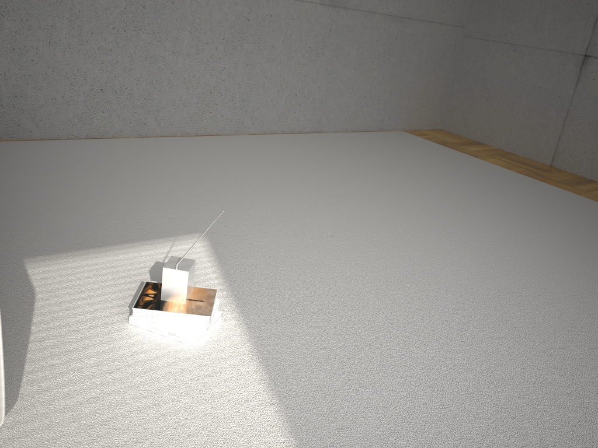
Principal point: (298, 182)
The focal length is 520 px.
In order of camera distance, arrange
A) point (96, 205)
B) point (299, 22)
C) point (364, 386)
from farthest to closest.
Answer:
point (299, 22), point (96, 205), point (364, 386)

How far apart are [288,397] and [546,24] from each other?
484 cm

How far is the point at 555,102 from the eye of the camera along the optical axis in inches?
200

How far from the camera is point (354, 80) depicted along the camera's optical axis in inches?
202

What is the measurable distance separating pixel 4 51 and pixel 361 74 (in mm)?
3137

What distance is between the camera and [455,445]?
1494 millimetres

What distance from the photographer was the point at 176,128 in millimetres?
4193

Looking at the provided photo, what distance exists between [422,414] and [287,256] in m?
1.05

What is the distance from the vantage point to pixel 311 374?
1.69m

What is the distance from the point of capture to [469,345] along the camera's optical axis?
1.98 meters

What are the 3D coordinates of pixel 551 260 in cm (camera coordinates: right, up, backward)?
(141, -44, -289)

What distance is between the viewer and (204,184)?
324 cm

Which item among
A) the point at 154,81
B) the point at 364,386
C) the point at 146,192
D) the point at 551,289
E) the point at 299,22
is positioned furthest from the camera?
the point at 299,22

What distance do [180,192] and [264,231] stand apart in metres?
0.65

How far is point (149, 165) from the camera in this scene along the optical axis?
3.43 metres

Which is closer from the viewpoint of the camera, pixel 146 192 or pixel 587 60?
pixel 146 192

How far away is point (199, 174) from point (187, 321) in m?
1.76

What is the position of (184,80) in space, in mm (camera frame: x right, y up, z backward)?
(-905, 814, -4093)

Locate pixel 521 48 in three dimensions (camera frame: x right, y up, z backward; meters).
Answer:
(2.30, 1.39, -5.32)

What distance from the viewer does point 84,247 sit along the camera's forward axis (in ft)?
7.45

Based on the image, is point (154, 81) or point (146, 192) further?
point (154, 81)

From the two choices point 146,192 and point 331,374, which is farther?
point 146,192

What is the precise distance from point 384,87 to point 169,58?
2.39m
